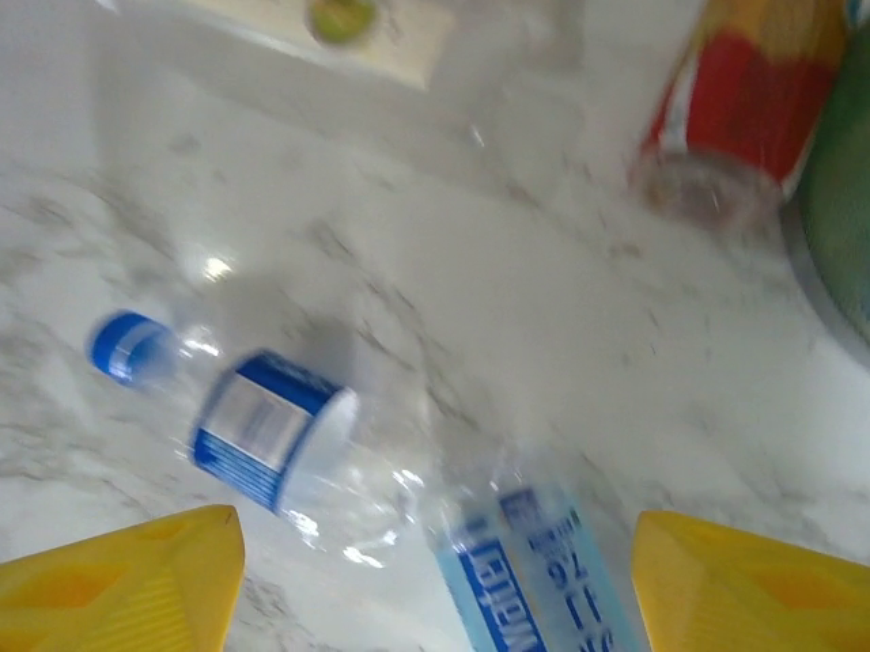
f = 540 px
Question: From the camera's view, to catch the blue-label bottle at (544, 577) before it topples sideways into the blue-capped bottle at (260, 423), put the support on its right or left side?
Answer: Left

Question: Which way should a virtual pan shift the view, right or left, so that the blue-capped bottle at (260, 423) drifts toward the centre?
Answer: Left

